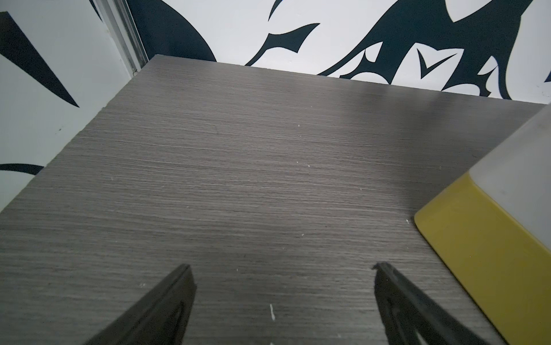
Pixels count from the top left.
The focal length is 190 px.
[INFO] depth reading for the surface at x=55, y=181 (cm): 19.4
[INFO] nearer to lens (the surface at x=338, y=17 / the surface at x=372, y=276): surface at x=372, y=276
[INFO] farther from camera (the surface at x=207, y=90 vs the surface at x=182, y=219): surface at x=207, y=90
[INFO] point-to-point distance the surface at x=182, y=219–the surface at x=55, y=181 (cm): 13.9
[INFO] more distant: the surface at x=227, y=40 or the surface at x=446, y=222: surface at x=227, y=40
